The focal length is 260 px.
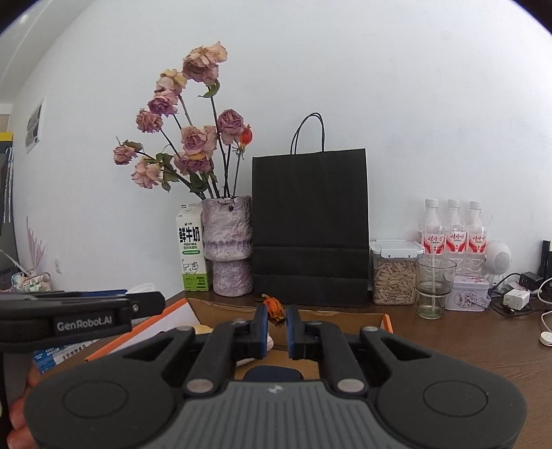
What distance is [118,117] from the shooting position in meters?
0.78

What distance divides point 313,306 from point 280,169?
1.001ft

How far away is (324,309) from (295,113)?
484mm

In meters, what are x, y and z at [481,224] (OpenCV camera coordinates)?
(0.484, -0.059, 0.465)

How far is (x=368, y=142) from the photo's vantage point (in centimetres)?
55.4

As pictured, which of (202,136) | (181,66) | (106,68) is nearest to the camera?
(202,136)

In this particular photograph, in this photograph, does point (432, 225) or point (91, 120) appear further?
point (91, 120)

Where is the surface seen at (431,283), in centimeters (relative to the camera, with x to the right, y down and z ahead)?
(30.5, 6.7, 43.9)

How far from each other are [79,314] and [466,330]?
20.77 inches

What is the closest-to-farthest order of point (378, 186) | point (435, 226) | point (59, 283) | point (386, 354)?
point (386, 354) < point (435, 226) < point (378, 186) < point (59, 283)

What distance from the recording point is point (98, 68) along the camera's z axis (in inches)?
30.94

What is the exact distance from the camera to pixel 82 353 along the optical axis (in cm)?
34.0

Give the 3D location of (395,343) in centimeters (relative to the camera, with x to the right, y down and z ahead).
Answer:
(4.1, 3.2, 7.8)

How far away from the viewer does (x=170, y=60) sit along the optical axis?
0.67m

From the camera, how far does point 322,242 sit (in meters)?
0.53

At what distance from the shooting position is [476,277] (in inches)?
17.27

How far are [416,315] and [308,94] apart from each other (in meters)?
0.58

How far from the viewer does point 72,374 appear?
47mm

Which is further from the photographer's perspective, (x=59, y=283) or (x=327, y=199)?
(x=59, y=283)

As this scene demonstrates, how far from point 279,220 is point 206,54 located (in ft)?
1.21

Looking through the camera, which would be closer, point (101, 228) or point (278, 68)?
point (278, 68)

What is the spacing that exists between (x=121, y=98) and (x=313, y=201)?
0.90m

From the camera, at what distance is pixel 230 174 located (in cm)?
61.5
